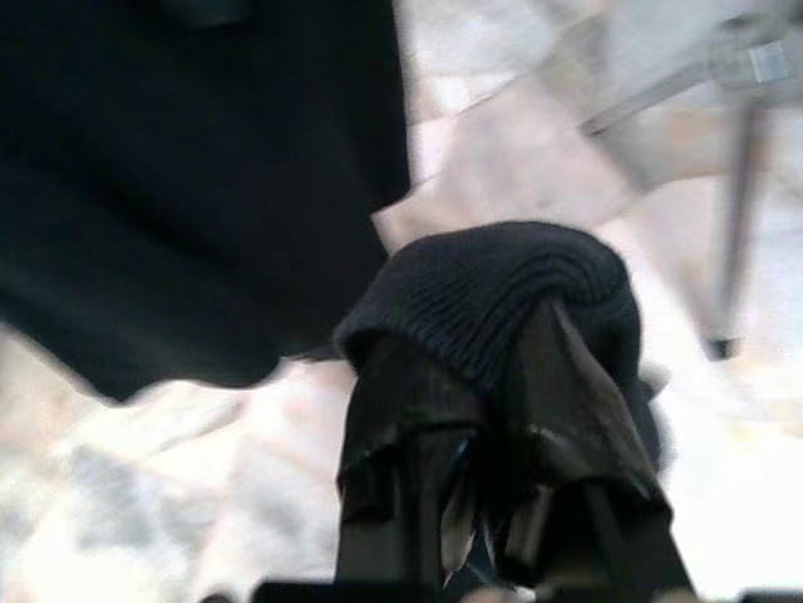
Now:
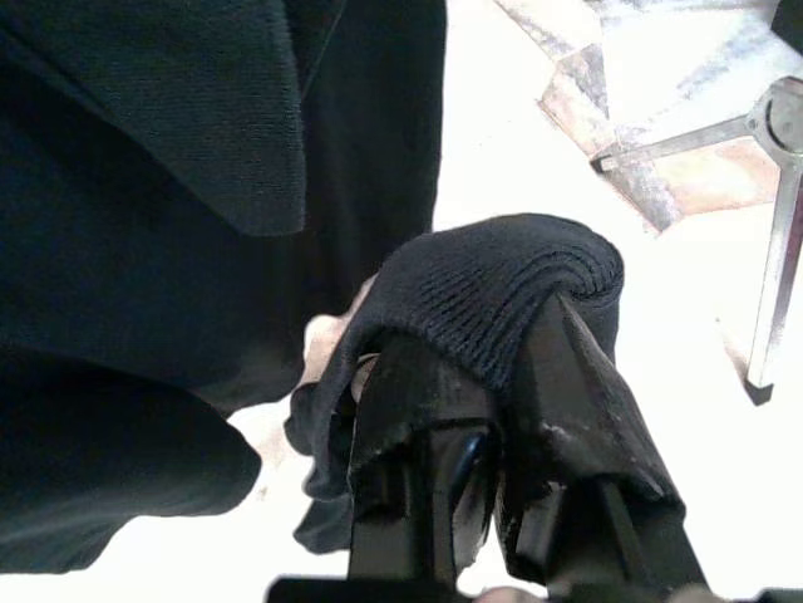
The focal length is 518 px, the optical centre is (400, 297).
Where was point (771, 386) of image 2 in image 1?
[731, 341]
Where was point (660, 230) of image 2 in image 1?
[642, 192]
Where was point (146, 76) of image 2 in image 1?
out of view
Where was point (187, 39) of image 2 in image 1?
out of view
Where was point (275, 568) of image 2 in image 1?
[245, 476]
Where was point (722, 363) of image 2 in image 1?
[688, 320]
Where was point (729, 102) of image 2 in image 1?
hidden
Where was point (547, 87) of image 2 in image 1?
[547, 56]
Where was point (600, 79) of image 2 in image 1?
[600, 47]
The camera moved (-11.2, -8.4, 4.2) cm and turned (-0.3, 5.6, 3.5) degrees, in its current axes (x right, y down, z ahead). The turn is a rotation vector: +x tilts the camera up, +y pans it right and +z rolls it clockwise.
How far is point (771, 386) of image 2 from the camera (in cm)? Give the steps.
Match in image 1: (731, 341)
Lens distortion: small
Corrected for the turn = (731, 341) rotated by (0.3, -5.6, -3.5) degrees = (665, 318)
Parallax in x = 665 - 771 = -106 px
Pixels from centre = 665 - 400 = 265 px
Depth = (focal length * move right - pixels from centre * move ahead) / parallax = (518 * (-11.2) - 265 * 4.2) / (-106) = (-5801.6 - 1113) / (-106) = -6914.6 / (-106) = 65.2 cm
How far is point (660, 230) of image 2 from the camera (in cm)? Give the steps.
Match in image 1: (642, 192)
Lens distortion: small
Corrected for the turn = (642, 192) rotated by (0.3, -5.6, -3.5) degrees = (577, 181)
Parallax in x = 577 - 660 = -83 px
Pixels from centre = 577 - 400 = 177 px
Depth = (focal length * move right - pixels from centre * move ahead) / parallax = (518 * (-11.2) - 177 * 4.2) / (-83) = (-5801.6 - 743.4) / (-83) = -6545 / (-83) = 78.9 cm
